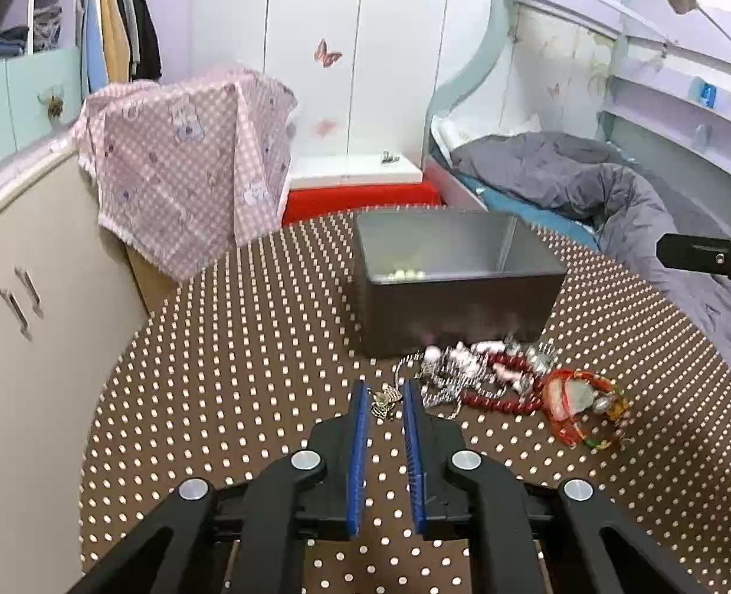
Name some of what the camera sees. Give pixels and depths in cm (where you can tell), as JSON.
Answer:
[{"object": "small metal charm", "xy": [384, 399], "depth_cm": 22.2}, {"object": "red cord bracelet", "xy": [582, 402]}, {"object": "round brown dotted table", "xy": [242, 384], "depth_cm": 22.5}, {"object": "grey quilt", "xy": [620, 202], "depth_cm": 90.4}, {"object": "grey metal box", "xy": [458, 281], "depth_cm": 21.4}, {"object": "pink checked cloth", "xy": [189, 160], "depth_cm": 83.0}]

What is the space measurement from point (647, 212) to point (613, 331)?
2.556 ft

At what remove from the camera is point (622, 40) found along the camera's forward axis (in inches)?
51.58

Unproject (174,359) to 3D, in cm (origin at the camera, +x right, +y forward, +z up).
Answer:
(-14.0, 23.8, -4.5)

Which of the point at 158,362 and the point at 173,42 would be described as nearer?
the point at 158,362

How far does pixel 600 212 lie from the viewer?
1038mm

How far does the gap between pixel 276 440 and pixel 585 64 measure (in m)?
2.277

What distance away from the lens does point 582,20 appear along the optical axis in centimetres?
126.1

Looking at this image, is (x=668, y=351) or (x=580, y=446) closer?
(x=580, y=446)

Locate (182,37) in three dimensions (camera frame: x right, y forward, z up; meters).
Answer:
(-0.764, 1.058, 1.051)

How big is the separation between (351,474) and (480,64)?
1868 millimetres

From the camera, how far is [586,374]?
0.232 metres

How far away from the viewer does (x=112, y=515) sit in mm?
139

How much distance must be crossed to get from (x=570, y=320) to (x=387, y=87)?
5.084ft

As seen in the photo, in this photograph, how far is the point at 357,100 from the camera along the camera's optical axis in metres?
1.497

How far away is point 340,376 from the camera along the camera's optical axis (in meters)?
0.236

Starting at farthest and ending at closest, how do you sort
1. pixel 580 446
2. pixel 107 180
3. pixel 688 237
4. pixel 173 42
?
pixel 173 42
pixel 107 180
pixel 580 446
pixel 688 237

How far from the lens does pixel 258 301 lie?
292mm
